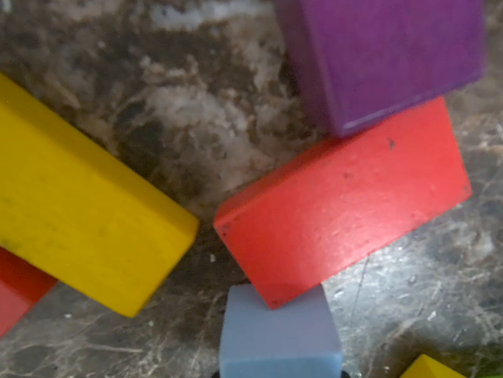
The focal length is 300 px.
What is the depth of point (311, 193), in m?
0.072
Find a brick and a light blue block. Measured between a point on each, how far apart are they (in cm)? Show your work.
Brick: at (372, 184), depth ≈ 7.3 cm
Light blue block: at (280, 348), depth ≈ 7.5 cm
Gap in the image plane ≈ 4.4 cm
Depth gap = 7.5 - 7.3 = 0.2 cm
Total distance = √(gap in the image plane² + depth gap²) = √(4.4² + 0.2²) = 4.4 cm
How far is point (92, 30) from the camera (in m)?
0.069
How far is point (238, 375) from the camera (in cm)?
7.4
